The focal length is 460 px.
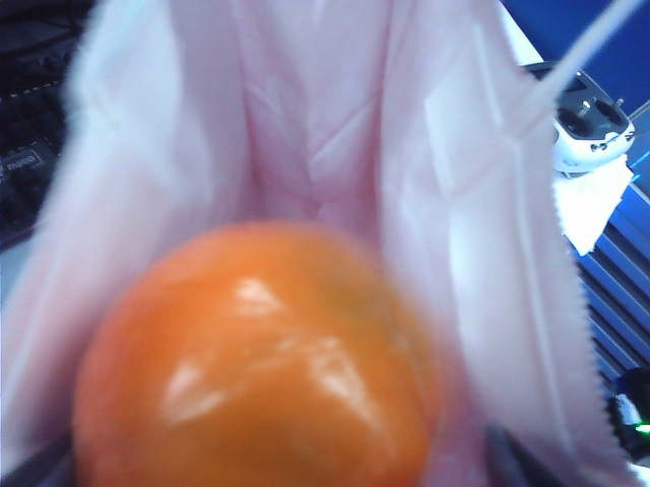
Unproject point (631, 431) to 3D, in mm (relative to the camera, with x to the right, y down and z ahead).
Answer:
(289, 182, 448)

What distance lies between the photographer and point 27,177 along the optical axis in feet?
1.268

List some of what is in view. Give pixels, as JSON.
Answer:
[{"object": "orange", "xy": [260, 354]}]

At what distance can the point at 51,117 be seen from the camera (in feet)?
1.345

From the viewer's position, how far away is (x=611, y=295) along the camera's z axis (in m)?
0.712

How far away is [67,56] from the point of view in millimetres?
442

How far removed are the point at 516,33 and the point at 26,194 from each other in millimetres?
768

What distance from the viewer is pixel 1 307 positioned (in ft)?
1.178

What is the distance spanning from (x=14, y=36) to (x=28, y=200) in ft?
0.626

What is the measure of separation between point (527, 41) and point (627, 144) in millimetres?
298

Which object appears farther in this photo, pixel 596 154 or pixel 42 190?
pixel 596 154

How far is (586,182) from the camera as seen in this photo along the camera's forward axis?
0.632 meters

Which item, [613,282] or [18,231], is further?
[613,282]

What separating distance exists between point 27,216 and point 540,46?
805 mm

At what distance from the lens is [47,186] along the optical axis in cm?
39.1

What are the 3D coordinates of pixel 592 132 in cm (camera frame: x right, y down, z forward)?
(33.5, -14.6, 60.0)

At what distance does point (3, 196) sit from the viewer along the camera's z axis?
373 millimetres
